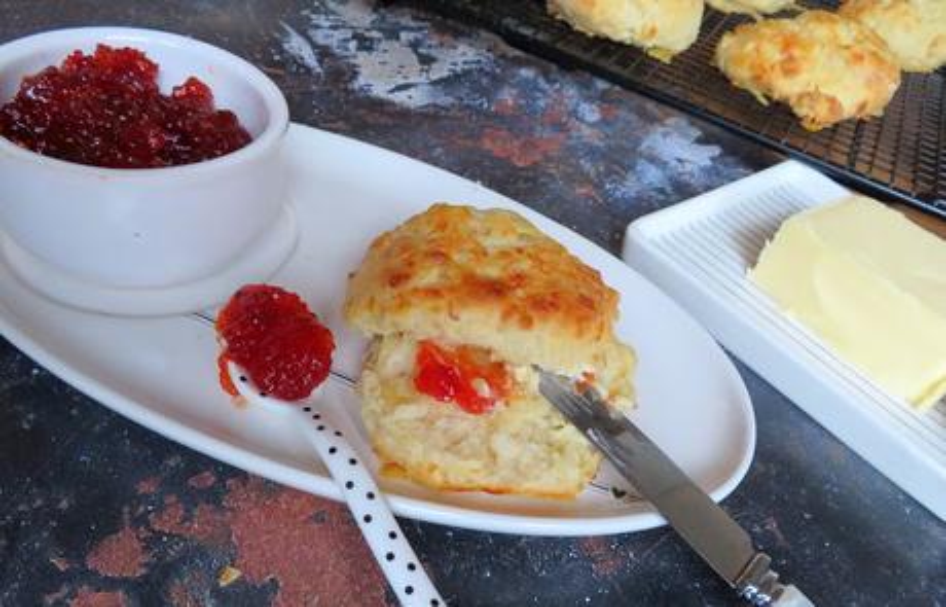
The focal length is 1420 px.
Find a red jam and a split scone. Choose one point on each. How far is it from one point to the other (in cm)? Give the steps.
Red jam: at (274, 342), depth: about 33.0 cm
Split scone: at (482, 352), depth: about 33.7 cm
Offset in the image plane: about 4.8 cm
Depth offset = 33.7 - 33.0 = 0.7 cm
Straight-line distance = sqrt(offset in the image plane^2 + depth offset^2) = sqrt(4.8^2 + 0.7^2) = 4.9 cm
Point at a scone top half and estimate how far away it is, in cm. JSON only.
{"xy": [492, 295], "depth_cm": 33.3}
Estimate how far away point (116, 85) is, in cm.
35.9
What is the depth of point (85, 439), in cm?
33.9
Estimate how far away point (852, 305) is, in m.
0.392
